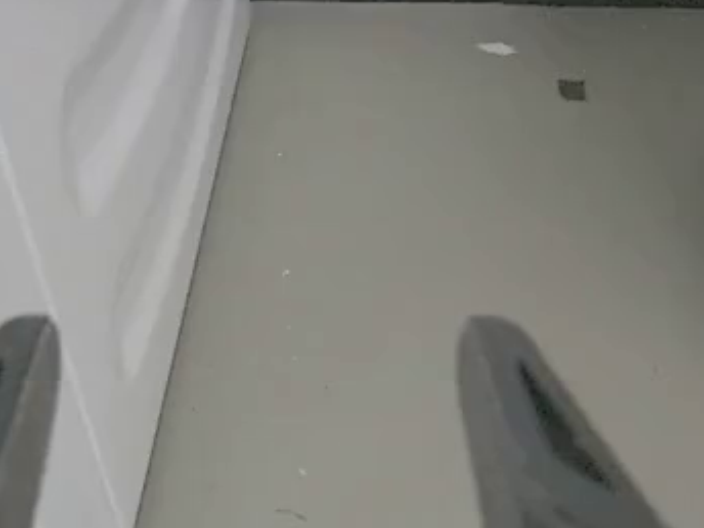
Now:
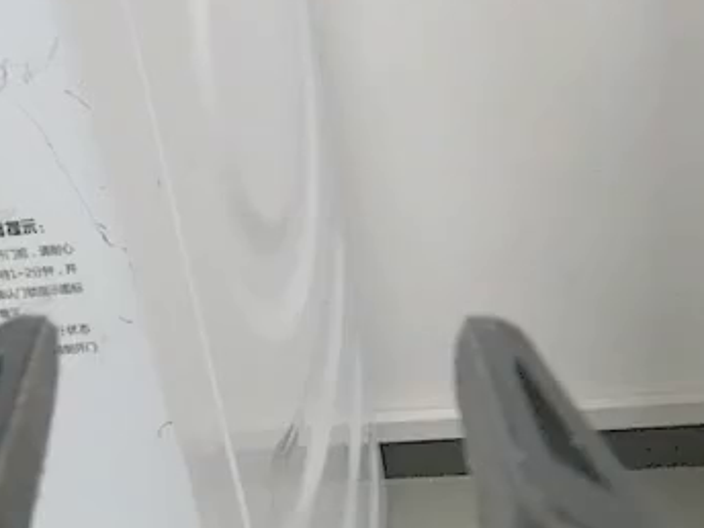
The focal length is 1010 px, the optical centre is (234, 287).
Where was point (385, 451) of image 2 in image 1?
out of view
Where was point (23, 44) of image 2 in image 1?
out of view
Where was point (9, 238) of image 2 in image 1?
out of view
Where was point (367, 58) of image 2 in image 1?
out of view
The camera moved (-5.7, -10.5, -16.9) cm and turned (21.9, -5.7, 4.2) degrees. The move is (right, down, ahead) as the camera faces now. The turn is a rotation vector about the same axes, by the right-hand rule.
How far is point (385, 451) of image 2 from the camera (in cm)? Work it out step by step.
Match in image 1: out of view, so can't triangulate
Depth ≈ 93.5 cm
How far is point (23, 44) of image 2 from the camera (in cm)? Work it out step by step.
Match in image 1: out of view, so can't triangulate
Depth ≈ 27.4 cm
